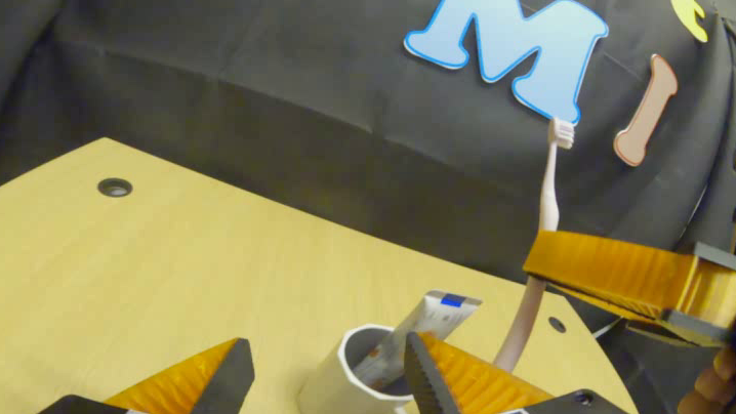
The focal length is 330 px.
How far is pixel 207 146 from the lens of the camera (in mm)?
599

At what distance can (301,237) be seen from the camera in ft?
1.83

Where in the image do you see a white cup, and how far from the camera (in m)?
[333, 389], 0.225 m

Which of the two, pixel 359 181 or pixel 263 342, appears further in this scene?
pixel 359 181

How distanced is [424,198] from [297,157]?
27.7 centimetres

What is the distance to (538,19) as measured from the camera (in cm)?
49.5

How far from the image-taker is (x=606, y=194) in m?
0.63

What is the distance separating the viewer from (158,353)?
25.0cm

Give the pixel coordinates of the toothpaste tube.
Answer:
(431,318)

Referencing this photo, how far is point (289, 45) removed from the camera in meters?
0.51

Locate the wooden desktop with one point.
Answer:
(87, 290)

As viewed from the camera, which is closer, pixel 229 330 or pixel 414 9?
pixel 229 330

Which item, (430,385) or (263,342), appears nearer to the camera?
(430,385)

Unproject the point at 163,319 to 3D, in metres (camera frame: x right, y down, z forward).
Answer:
(-0.221, 0.143, 0.290)

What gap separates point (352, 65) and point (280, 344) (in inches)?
20.38

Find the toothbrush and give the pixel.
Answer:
(550, 182)

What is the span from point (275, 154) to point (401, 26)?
37.0cm

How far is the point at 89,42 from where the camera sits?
44.7 centimetres

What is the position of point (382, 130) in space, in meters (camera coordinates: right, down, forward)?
(0.030, -0.163, 0.603)

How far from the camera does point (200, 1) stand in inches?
17.70

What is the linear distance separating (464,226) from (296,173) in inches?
15.47
